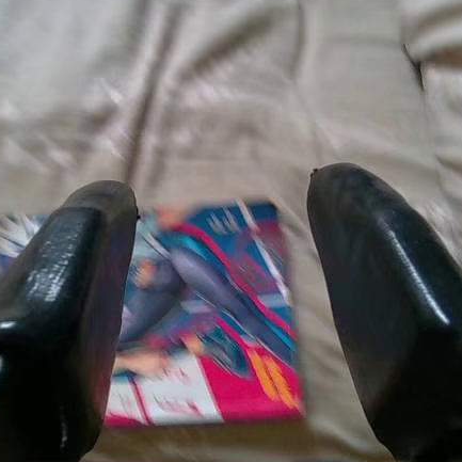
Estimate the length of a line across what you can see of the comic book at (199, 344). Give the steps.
Physical span ≈ 14.7 cm
Endpoints: (192, 208), (204, 421)
Apparent span = √((204 - 192)² + (421 - 208)²) = 213 px
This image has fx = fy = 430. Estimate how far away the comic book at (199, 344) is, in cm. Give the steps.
Distance = focal length · physical span / apparent span = 430 · 14.7 / 213 = 29.7 cm
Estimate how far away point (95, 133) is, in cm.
35.5
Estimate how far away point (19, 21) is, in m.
0.403
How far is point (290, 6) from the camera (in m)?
0.409
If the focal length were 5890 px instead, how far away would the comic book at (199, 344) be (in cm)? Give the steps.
Distance = focal length · physical span / apparent span = 5890 · 14.7 / 213 = 406.5 cm
